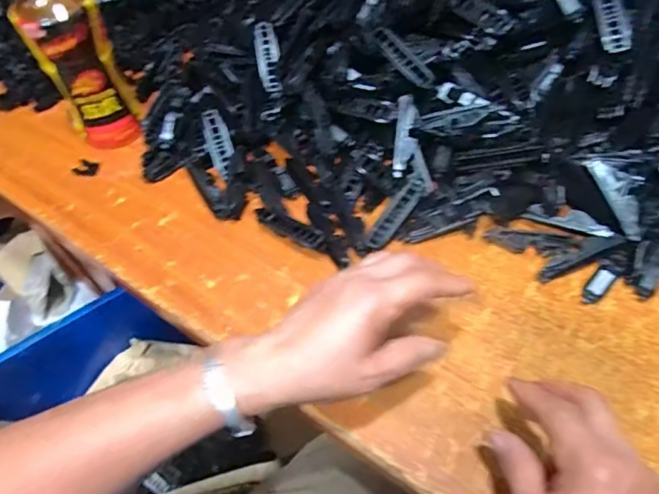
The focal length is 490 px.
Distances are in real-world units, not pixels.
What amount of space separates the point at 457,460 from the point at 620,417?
0.421 feet

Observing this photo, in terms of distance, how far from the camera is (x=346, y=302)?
30.9cm

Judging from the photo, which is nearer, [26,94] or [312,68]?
[312,68]

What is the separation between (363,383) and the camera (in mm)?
312

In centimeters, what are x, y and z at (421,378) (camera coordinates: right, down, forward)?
(7.3, 10.5, 38.8)

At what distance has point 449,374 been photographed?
1.281ft

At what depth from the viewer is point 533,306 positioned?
1.380ft

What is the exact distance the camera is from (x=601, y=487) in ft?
0.830

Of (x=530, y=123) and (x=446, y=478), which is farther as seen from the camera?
(x=530, y=123)

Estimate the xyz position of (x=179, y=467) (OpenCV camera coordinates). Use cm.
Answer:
(-24.3, 35.6, 79.0)

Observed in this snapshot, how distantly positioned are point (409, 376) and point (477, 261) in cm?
13.0

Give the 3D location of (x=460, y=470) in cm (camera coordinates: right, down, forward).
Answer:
(9.4, 16.0, 35.0)

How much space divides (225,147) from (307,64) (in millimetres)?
120

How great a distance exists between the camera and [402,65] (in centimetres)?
47.5

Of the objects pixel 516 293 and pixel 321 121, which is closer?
pixel 516 293

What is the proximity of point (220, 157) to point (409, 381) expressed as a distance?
0.952ft

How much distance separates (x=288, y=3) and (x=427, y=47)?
17.0 cm

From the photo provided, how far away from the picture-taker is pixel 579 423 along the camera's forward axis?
0.909 ft

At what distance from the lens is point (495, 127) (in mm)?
447

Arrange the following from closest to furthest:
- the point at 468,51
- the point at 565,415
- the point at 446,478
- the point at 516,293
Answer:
1. the point at 565,415
2. the point at 446,478
3. the point at 516,293
4. the point at 468,51

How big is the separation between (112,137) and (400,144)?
0.315 m

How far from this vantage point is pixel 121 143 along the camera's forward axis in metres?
0.543

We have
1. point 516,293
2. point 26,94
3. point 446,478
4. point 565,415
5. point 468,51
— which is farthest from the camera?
point 26,94
